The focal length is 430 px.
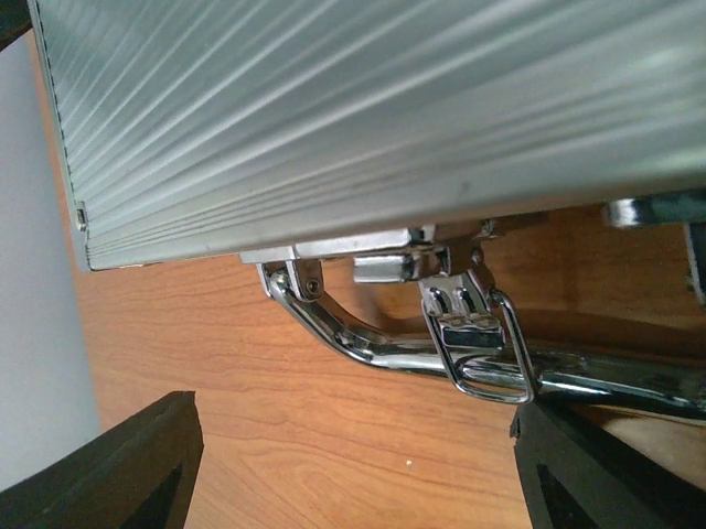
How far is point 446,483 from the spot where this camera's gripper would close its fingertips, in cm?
4.4

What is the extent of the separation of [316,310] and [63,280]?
0.506m

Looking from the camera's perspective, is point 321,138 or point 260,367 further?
point 260,367

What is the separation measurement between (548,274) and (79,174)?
0.117 metres

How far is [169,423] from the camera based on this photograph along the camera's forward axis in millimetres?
83

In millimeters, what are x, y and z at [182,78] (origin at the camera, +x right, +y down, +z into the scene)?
(-26, -28, 64)

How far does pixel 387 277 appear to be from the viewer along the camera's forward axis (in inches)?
2.70

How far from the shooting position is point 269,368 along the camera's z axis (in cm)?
18.0

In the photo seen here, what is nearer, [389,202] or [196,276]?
[389,202]

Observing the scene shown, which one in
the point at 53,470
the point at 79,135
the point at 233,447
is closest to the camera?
the point at 53,470

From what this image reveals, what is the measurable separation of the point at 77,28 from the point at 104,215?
4.2cm

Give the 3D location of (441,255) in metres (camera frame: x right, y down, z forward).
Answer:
(0.014, -0.001, 0.067)

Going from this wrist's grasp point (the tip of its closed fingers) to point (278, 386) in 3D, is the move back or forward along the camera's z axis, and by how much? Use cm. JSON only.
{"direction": "forward", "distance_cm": 8.2}

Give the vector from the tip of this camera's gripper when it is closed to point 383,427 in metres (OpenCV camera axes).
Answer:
(0.008, 0.017, 0.039)

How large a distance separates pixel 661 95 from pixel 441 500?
0.124 metres

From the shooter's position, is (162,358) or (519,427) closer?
(519,427)

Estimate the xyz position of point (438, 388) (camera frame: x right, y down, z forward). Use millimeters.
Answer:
(23, 34, 116)

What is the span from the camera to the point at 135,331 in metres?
0.318

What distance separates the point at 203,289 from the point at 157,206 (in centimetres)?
14.7

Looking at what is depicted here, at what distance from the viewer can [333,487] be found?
0.160m

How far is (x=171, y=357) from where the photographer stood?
0.877 feet

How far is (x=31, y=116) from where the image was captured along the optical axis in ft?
1.601

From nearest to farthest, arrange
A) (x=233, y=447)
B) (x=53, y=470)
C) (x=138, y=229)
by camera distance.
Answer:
(x=53, y=470) < (x=138, y=229) < (x=233, y=447)

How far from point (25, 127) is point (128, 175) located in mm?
532

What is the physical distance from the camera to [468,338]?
84 mm

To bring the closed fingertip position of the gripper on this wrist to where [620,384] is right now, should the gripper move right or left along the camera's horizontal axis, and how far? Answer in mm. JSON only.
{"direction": "right", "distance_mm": 44}

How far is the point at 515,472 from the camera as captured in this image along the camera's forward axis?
10.3 centimetres
